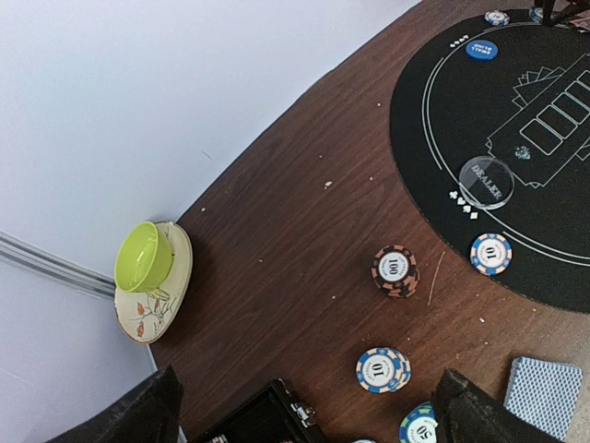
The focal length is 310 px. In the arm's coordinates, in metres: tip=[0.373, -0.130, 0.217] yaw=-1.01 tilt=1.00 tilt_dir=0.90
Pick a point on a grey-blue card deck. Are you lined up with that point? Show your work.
Grey-blue card deck: pixel (544, 395)
Spot straight below the gripper: (404, 381)
Gap right in the picture ≈ 0.121 m
Gap up in the picture ≈ -0.032 m
Picture right, in the arm's axes = (cos(yaw), sin(yaw)) = (cos(-1.01), sin(-1.01)) = (0.532, -0.847)
Picture up, in the arm's axes = (-sin(yaw), cos(yaw)) = (0.847, 0.532)
Move = gap right · picture right + gap up · picture up = 0.121 · (0.532, -0.847) + (-0.032) · (0.847, 0.532) = (0.037, -0.120) m
Goal = tip + move = (0.373, -0.130) + (0.037, -0.120) = (0.410, -0.250) m
Length of the move = √(0.037² + (-0.120)²) = 0.126 m
Lined up (within 0.02 m)? 0.126 ≥ 0.02, so no
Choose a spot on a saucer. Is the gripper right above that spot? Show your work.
Saucer: pixel (153, 316)
Spot straight below the gripper: (404, 381)
Gap right in the picture ≈ -0.356 m
Gap up in the picture ≈ 0.088 m
Picture right, in the arm's axes = (cos(yaw), sin(yaw)) = (cos(-1.01), sin(-1.01)) = (0.532, -0.847)
Picture up, in the arm's axes = (-sin(yaw), cos(yaw)) = (0.847, 0.532)
Move = gap right · picture right + gap up · picture up = -0.356 · (0.532, -0.847) + 0.088 · (0.847, 0.532) = (-0.115, 0.348) m
Goal = tip + move = (0.373, -0.130) + (-0.115, 0.348) = (0.258, 0.218) m
Length of the move = √((-0.115)² + 0.348²) = 0.367 m
Lined up (within 0.02 m)? 0.367 ≥ 0.02, so no
